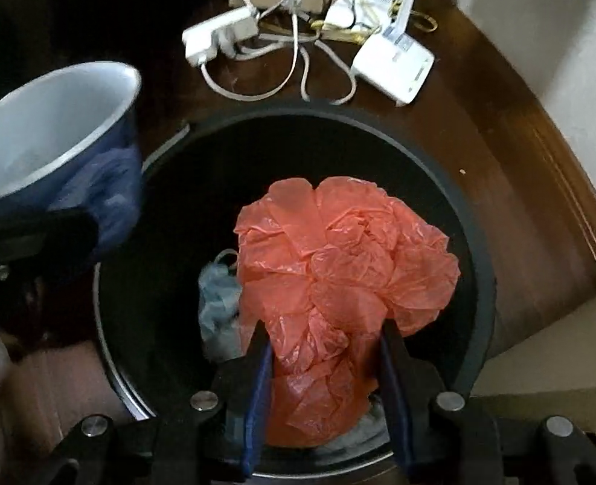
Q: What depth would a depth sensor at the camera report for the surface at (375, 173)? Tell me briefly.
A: Depth: 10.6in.
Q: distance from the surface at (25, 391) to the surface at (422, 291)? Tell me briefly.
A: Roughly 21.8in in a straight line.
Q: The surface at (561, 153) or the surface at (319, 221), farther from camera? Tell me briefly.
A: the surface at (561, 153)
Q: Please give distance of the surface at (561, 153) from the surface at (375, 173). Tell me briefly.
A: Roughly 16.0in in a straight line.
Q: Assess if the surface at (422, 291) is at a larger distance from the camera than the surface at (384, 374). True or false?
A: true
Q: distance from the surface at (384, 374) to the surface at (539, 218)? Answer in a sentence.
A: They're about 20.6in apart.
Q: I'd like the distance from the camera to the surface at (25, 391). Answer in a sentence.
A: It's 15.5in away.
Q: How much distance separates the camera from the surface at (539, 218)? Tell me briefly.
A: Somewhere near 19.0in.
